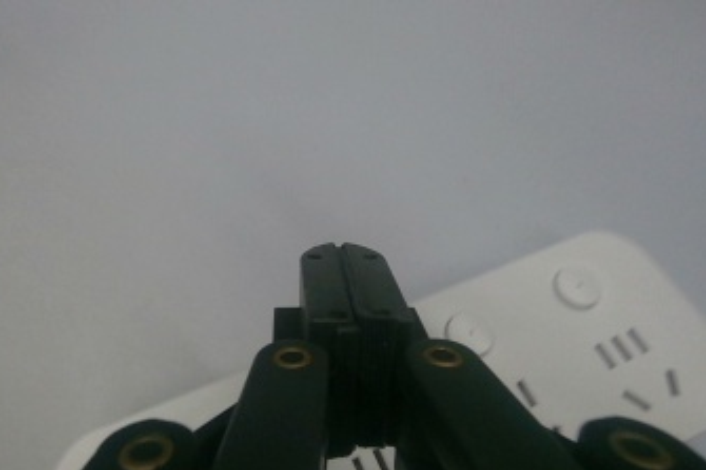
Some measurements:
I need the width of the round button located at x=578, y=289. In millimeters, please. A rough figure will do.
14 mm
